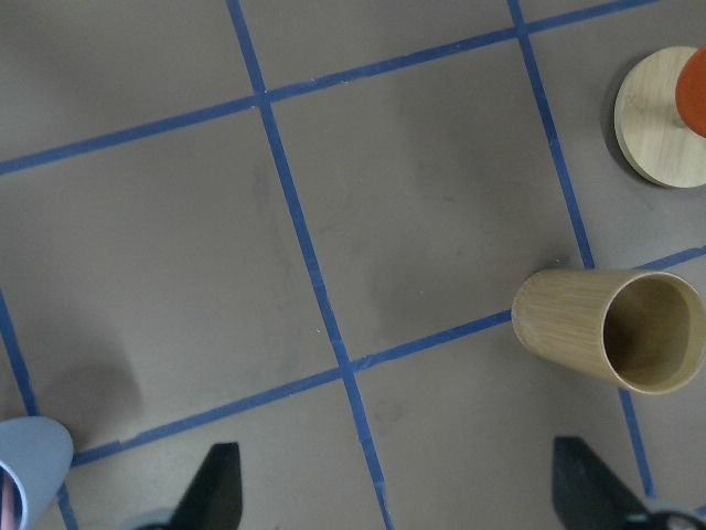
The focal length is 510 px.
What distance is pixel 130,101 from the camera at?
Approximately 408 millimeters.
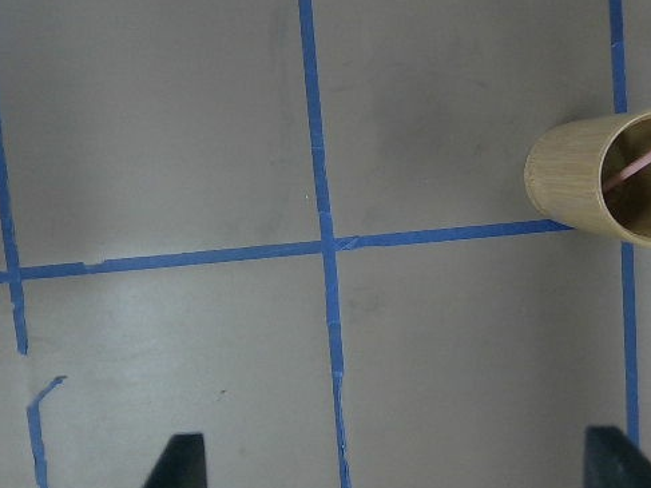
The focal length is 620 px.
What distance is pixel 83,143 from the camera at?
Approximately 476 millimeters.
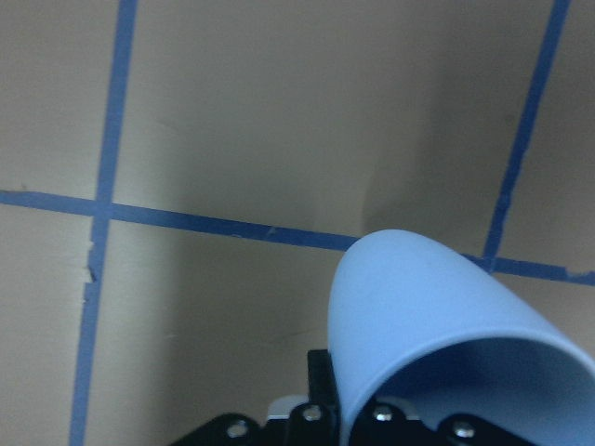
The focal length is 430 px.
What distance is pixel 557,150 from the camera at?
Approximately 266 millimeters.
